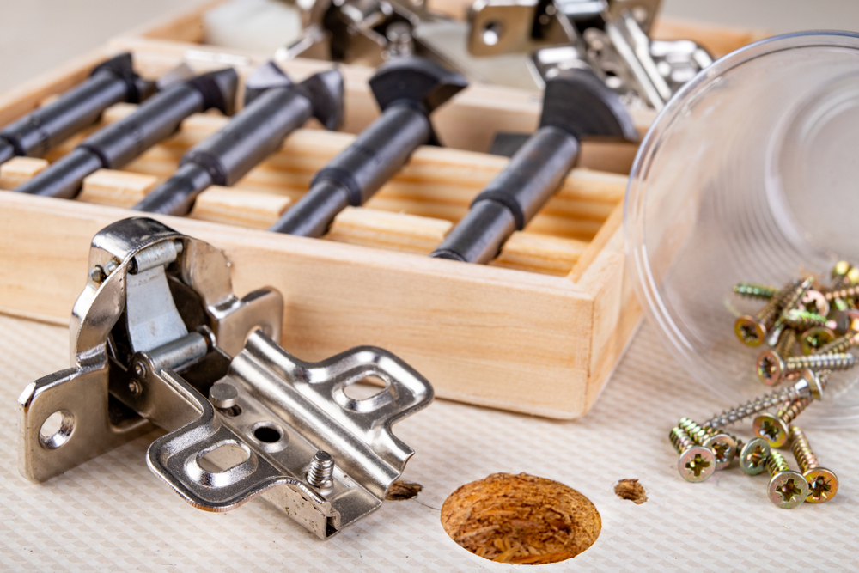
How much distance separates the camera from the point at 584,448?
322 mm
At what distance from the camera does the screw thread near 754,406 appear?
325 mm
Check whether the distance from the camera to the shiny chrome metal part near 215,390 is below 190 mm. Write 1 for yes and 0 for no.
0
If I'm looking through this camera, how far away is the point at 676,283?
370 mm
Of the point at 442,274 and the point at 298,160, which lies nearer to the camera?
The point at 442,274
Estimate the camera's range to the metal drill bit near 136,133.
395 mm
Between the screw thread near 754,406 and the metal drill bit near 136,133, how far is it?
180 mm
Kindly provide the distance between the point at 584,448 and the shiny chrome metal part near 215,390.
82 mm
